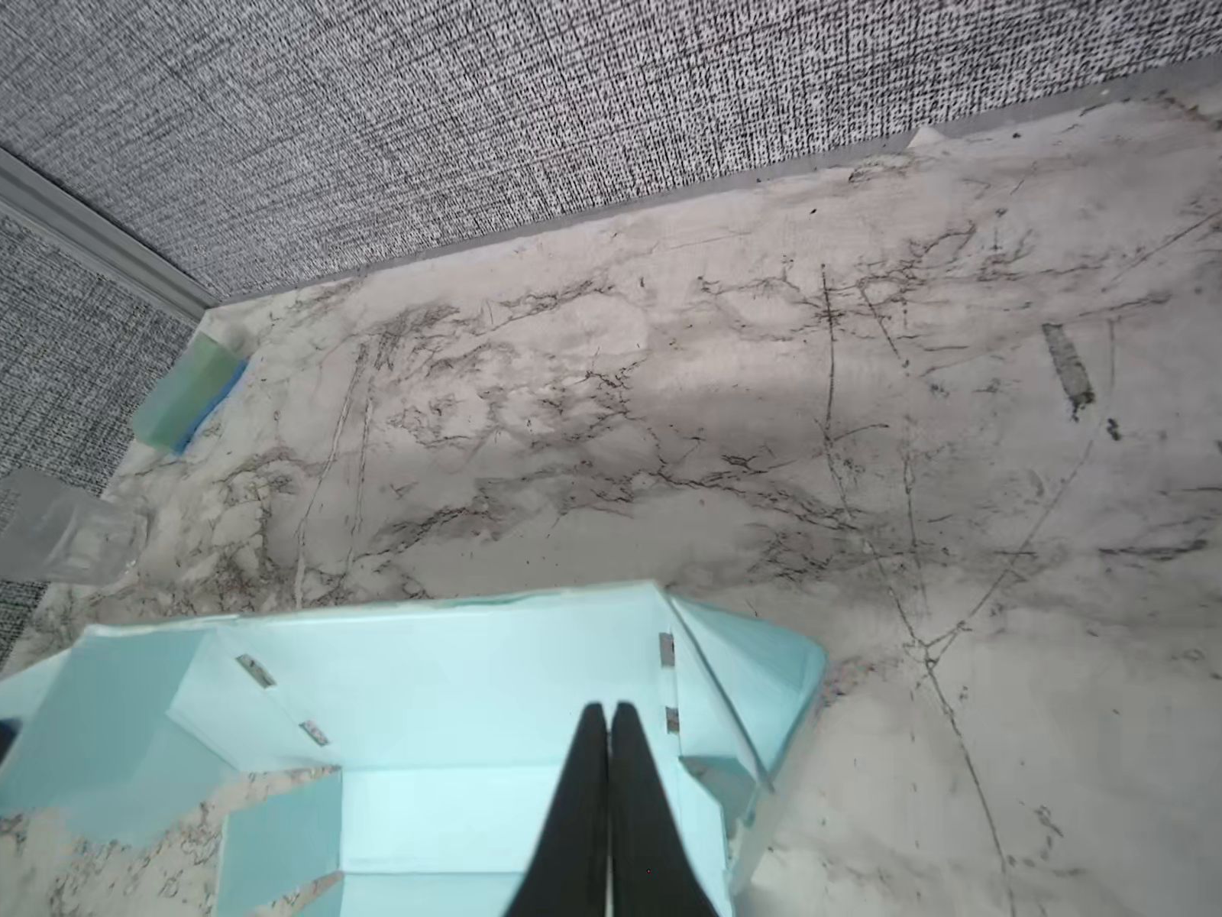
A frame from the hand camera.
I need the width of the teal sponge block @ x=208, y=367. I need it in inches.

2.3 inches

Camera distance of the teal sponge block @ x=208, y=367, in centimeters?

50.6 centimeters

